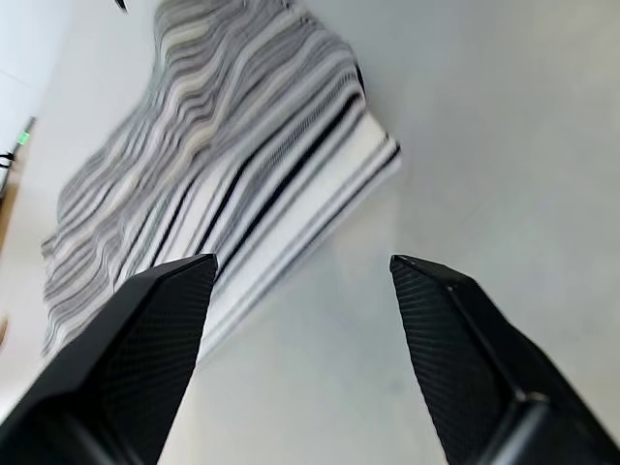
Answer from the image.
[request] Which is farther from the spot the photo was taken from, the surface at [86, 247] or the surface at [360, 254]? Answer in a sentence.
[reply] The farther one is the surface at [86, 247].
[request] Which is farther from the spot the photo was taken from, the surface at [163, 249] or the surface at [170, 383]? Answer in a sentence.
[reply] The farther one is the surface at [163, 249].
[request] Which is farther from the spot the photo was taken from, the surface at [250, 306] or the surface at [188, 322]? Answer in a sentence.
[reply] The farther one is the surface at [250, 306].
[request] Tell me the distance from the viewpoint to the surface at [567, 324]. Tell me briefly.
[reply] Roughly 0.095 m.
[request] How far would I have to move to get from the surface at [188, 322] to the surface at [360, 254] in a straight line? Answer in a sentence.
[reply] It comes to 0.078 m.
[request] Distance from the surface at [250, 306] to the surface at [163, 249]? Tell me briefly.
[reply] Straight line: 0.074 m.
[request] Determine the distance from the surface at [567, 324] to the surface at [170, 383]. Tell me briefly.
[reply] ~0.120 m
